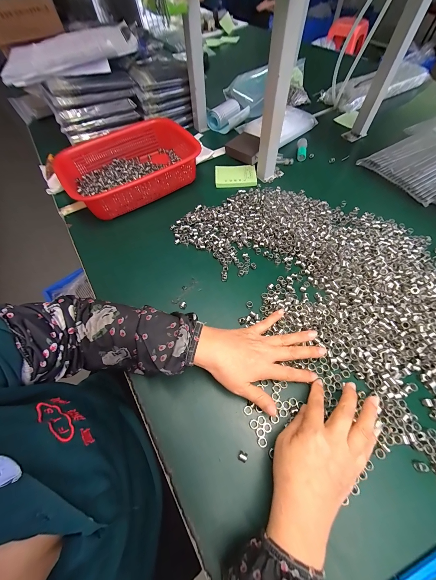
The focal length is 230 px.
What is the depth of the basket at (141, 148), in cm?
51.2
